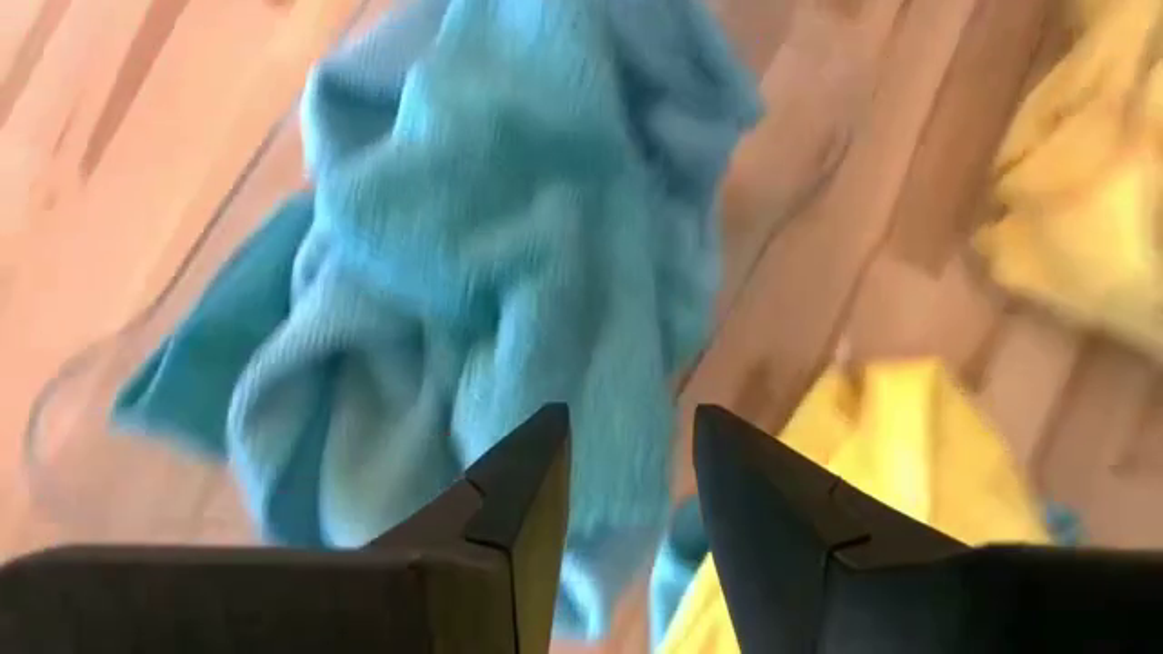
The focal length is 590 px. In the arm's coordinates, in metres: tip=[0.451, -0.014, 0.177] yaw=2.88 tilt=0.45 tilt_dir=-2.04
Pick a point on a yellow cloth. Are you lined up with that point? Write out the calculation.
Yellow cloth: at (894, 433)
Spot straight below the gripper: (598, 416)
Error right in the picture ≈ 0.147 m
Error up in the picture ≈ -0.013 m
Picture right, in the arm's axes = (cos(yaw), sin(yaw)) = (cos(2.88), sin(2.88)) = (-0.966, 0.259)
Picture up, in the arm's axes = (-sin(yaw), cos(yaw)) = (-0.259, -0.966)
Move = error right × picture right + error up × picture up = 0.147 × (-0.966, 0.259) + (-0.013) × (-0.259, -0.966) = (-0.139, 0.051) m
New position = tip + move = (0.451, -0.014) + (-0.139, 0.051) = (0.312, 0.037) m
Length of the move = √((-0.139)² + 0.051²) = 0.148 m
Lined up (within 0.02 m)? 0.148 ≥ 0.02, so no
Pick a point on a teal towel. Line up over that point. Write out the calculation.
Teal towel: at (475, 284)
Spot straight below the gripper: (598, 416)
Error right in the picture ≈ -0.037 m
Error up in the picture ≈ 0.040 m
Picture right, in the arm's axes = (cos(yaw), sin(yaw)) = (cos(2.88), sin(2.88)) = (-0.966, 0.259)
Picture up, in the arm's axes = (-sin(yaw), cos(yaw)) = (-0.259, -0.966)
Move = error right × picture right + error up × picture up = -0.037 × (-0.966, 0.259) + 0.040 × (-0.259, -0.966) = (0.025, -0.048) m
New position = tip + move = (0.451, -0.014) + (0.025, -0.048) = (0.476, -0.062) m
Length of the move = √(0.025² + (-0.048)²) = 0.054 m
Already lined up (within 0.02 m)? 0.054 ≥ 0.02, so no
